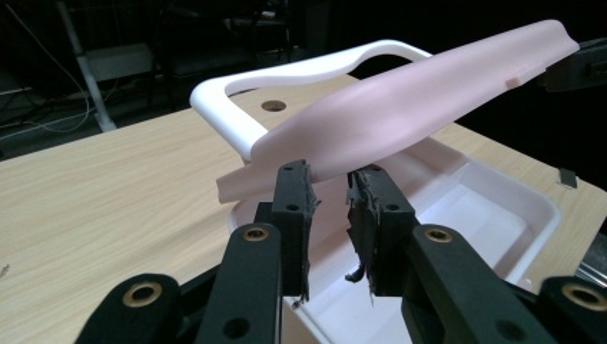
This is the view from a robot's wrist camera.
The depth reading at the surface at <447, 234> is 7.1 cm.
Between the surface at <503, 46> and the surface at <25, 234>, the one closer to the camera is the surface at <503, 46>.
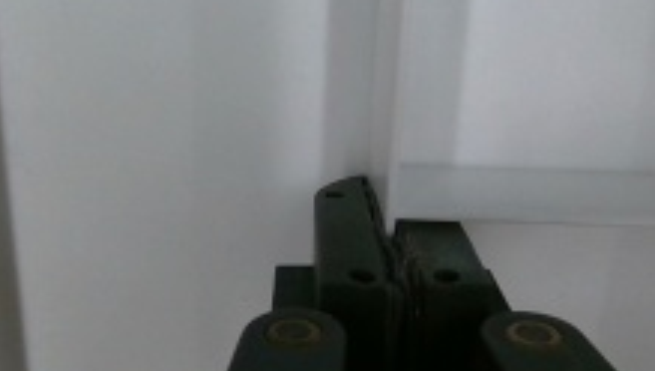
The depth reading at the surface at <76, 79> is 15.4 cm.
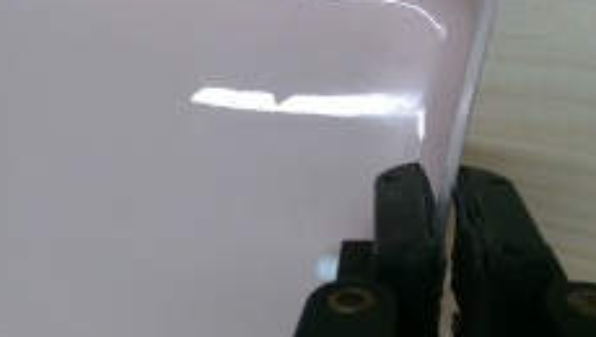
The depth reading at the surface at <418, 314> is 7.8 cm.
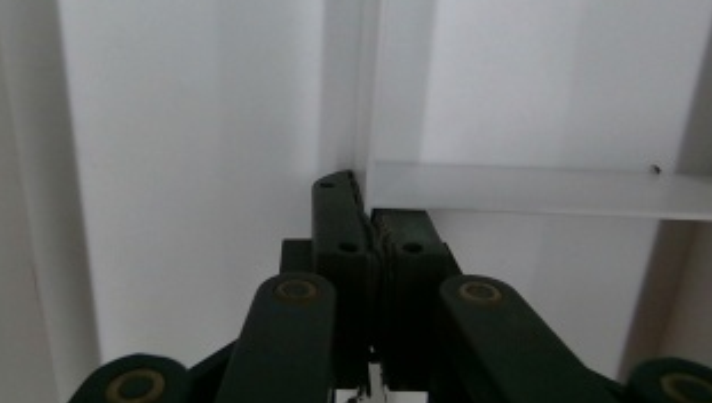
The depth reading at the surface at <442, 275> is 8.6 cm.
